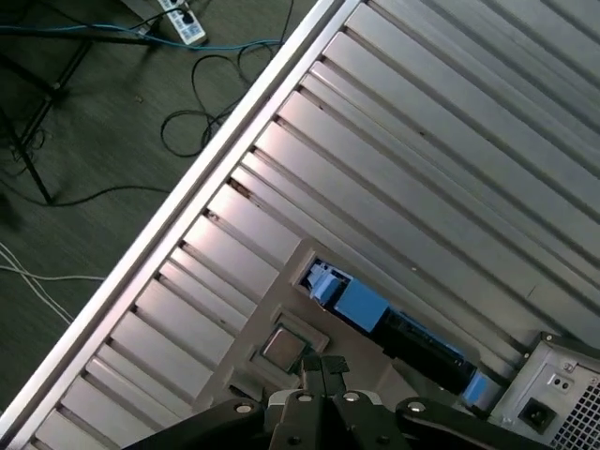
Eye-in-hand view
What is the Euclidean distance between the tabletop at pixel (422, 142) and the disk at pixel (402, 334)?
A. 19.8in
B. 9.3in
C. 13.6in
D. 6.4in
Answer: B.
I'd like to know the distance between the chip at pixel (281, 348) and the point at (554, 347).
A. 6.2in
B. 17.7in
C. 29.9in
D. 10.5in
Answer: D.
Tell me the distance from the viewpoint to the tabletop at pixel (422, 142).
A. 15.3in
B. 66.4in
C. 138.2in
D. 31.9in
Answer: A.
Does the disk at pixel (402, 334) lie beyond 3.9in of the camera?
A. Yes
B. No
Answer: A.
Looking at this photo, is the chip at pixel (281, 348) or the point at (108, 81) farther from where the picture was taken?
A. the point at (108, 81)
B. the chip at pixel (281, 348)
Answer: A.
